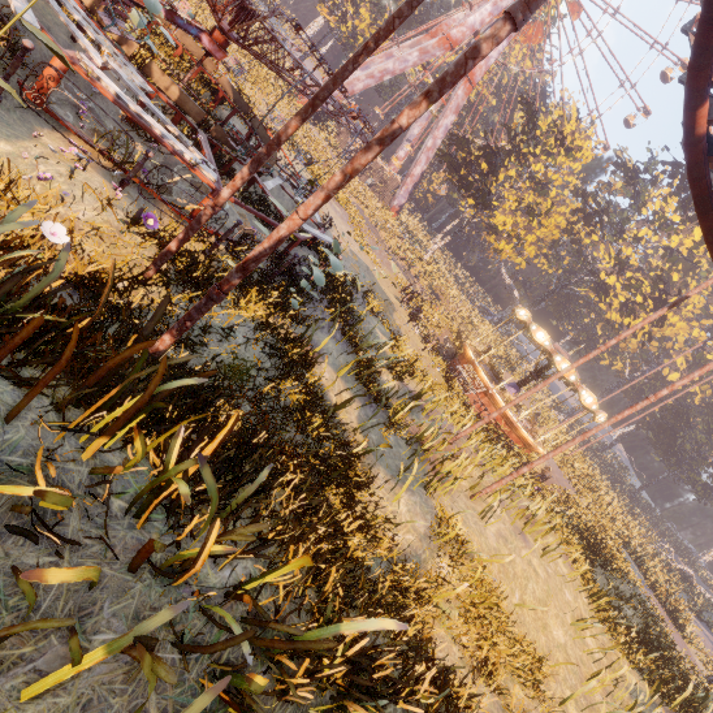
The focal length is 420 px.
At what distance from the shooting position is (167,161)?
10.3 meters

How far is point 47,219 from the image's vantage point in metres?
5.62

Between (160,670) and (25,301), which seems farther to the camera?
(25,301)

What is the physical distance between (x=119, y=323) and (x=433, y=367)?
51.0 ft

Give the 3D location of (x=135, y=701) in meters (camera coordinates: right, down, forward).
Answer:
(-1.35, 2.12, 2.63)

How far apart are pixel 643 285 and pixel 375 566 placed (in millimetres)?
49404

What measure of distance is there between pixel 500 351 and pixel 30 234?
42.9 meters

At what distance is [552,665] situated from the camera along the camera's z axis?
10.1 meters

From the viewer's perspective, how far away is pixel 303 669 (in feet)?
10.4

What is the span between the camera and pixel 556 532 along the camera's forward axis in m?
15.8

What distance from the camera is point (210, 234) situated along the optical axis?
30.4 feet

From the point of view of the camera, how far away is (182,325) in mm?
5027

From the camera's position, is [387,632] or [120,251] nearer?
[387,632]

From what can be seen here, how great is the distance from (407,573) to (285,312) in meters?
6.30

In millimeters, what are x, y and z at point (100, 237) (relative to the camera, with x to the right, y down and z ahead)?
(-3740, -1751, 6178)

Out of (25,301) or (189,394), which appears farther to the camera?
(189,394)

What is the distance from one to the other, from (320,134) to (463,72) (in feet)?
147

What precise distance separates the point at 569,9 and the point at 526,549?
53.8 meters

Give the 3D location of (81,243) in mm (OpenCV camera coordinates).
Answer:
(-3895, -1602, 5986)

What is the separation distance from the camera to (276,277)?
457 inches

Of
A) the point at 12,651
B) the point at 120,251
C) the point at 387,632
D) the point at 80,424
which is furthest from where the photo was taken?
the point at 120,251

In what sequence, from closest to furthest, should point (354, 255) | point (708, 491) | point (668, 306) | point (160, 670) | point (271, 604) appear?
point (160, 670)
point (271, 604)
point (668, 306)
point (354, 255)
point (708, 491)

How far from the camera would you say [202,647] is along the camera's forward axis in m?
2.50
